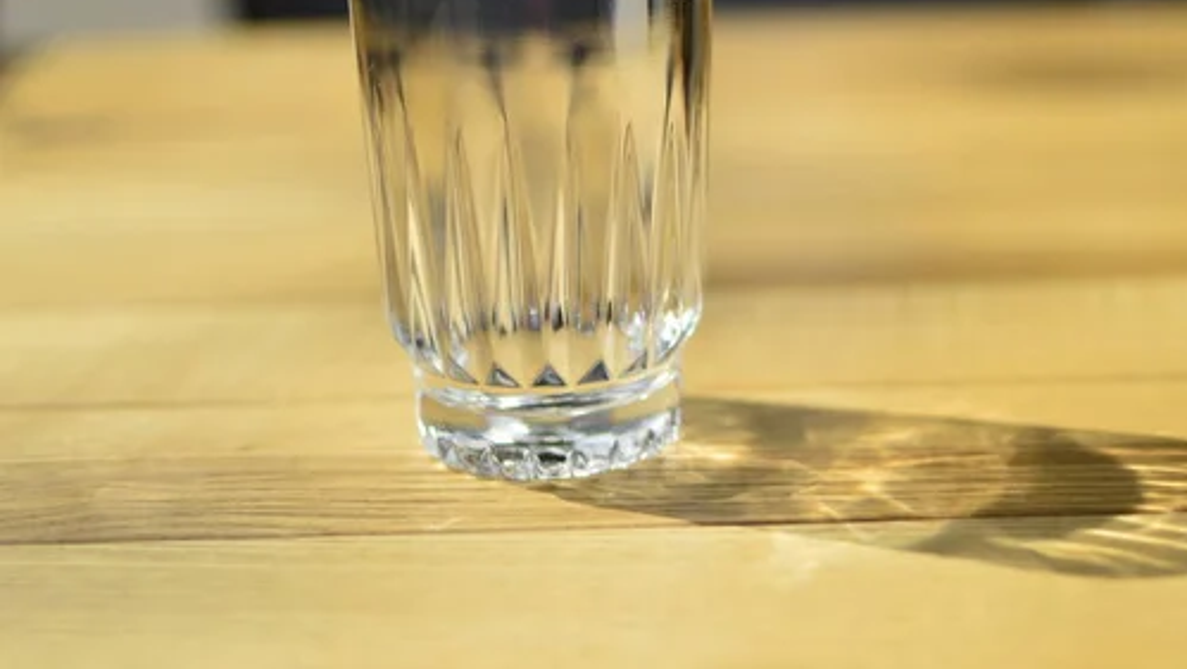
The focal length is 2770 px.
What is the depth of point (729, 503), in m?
0.500
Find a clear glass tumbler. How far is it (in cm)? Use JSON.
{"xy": [534, 103], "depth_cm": 50.5}
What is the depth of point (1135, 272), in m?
0.626
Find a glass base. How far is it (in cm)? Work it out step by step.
Position in the image: (548, 427)
Endpoints: (422, 432), (679, 422)
Apparent size = √((679 − 422)² + (432 − 422)²) = 257 px
True size ≈ 4.8 cm
Distance from the camera = focal length × true size ÷ apparent size = 2770 × 4.8 ÷ 257 = 51.7 cm
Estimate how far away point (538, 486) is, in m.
0.509
